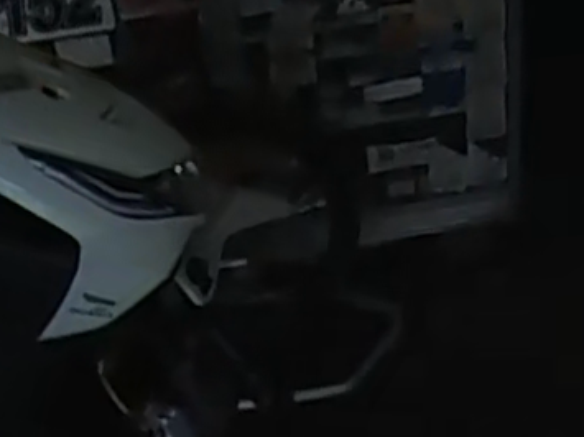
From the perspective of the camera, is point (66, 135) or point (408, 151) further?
point (408, 151)

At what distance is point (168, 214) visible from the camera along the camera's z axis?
1234 millimetres

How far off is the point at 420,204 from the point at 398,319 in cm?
23.3

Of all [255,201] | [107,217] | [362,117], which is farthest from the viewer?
[362,117]

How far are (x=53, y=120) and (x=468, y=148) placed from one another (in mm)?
1014

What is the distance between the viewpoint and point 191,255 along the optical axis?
1340mm

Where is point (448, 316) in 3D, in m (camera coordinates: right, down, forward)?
(0.316, 0.198, 2.143)

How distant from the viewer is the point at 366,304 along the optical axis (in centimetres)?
207.1

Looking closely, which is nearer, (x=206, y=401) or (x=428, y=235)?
(x=206, y=401)

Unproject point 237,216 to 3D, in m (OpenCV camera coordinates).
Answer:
(-0.075, -0.003, 1.449)

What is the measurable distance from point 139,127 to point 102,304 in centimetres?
22.2

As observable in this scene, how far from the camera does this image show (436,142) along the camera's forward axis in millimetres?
1999

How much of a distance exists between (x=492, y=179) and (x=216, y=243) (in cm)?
83.5

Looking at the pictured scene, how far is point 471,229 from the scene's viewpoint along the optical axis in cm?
209.5

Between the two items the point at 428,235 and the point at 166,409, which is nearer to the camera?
the point at 166,409

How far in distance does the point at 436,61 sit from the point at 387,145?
0.612 feet

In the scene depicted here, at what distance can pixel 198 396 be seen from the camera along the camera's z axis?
1602 millimetres

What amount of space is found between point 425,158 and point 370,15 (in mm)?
309

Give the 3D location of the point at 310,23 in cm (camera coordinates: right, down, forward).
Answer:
(3.2, -34.4, 185.0)

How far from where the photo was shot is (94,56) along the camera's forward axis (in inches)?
74.04

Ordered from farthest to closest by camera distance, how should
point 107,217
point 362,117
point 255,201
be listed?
1. point 362,117
2. point 255,201
3. point 107,217

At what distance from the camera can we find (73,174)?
119.2 cm

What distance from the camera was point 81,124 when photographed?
1.23 metres
